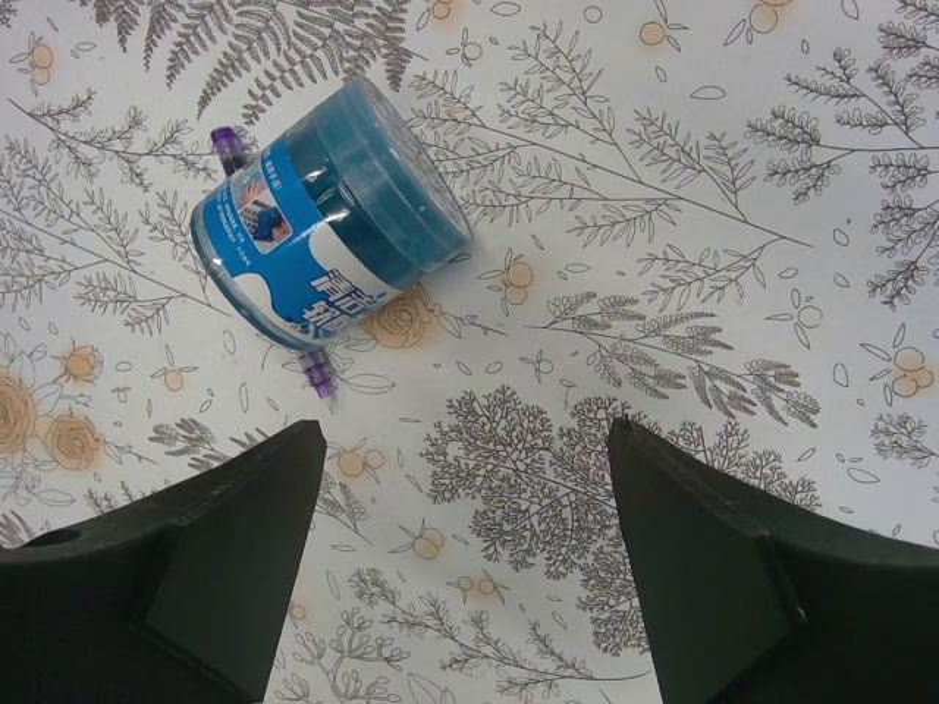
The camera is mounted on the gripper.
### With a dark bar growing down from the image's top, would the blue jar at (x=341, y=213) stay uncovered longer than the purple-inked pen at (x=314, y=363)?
No.

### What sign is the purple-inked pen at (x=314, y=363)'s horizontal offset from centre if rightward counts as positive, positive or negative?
Negative.

